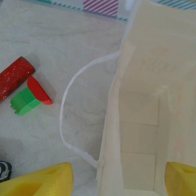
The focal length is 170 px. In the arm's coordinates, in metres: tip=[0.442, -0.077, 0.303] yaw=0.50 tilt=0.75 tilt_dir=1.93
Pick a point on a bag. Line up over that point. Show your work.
Bag: at (190, 88)
Spot straight below the gripper: (100, 160)
Error right in the picture: about 0.132 m
Error up in the picture: about 0.109 m
Picture right, in the arm's axes = (cos(yaw), sin(yaw)) = (cos(0.50), sin(0.50)) = (0.878, 0.479)
Picture up, in the arm's axes = (-sin(yaw), cos(yaw)) = (-0.479, 0.878)
Move = error right * picture right + error up * picture up = 0.132 * (0.878, 0.479) + 0.109 * (-0.479, 0.878) = (0.064, 0.159) m
Target = tip + move = (0.442, -0.077) + (0.064, 0.159) = (0.506, 0.082) m
Distance to move = sqrt(0.064^2 + 0.159^2) = 0.171 m
Already lined up (within 0.02 m)? 0.171 >= 0.02, so no
